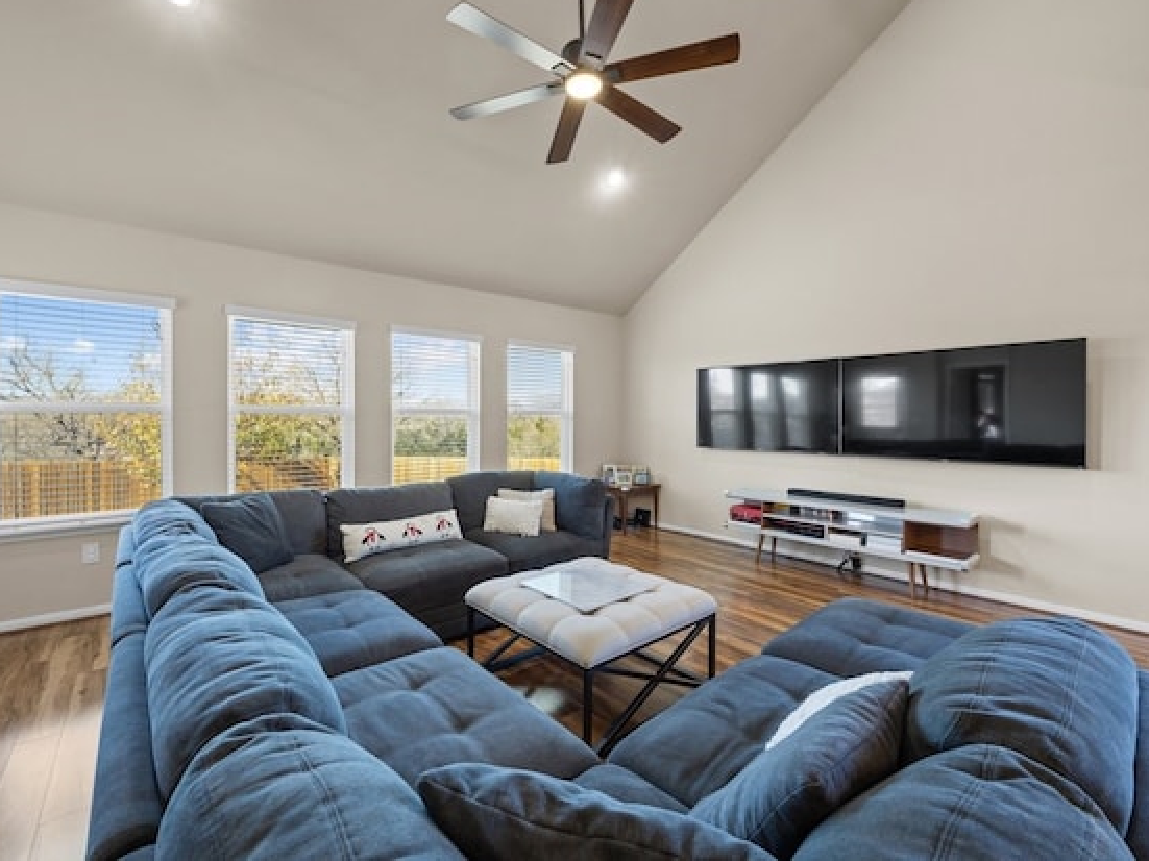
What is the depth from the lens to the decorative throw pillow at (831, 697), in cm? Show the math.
Opposite edges: (765, 743), (913, 671)
Physical size parallel to the image plane ≈ 38.0 cm
Size in the image = √((913 - 765)² + (743 - 671)²) = 165 px
Focal length ≈ 530 px
Distance = focal length × physical size / size in the image = 530 × 38.0 / 165 = 122.1 cm
